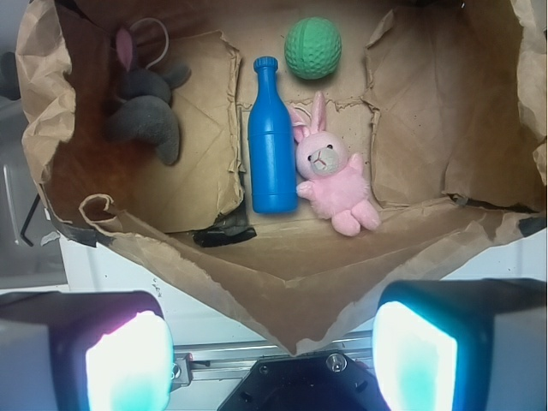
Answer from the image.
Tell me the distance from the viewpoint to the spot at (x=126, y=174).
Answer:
22.4 cm.
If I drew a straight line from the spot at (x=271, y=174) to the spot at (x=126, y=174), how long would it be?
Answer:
11.8 cm.
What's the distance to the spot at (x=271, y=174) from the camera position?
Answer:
20.3 cm.
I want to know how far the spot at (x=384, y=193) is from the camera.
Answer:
22.2 cm.
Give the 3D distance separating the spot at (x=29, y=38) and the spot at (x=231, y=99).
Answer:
13.8 cm.
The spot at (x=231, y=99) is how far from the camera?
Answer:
22.7 cm.
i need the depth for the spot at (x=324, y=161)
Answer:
19.8 cm.
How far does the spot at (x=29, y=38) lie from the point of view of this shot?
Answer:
12.0 cm.
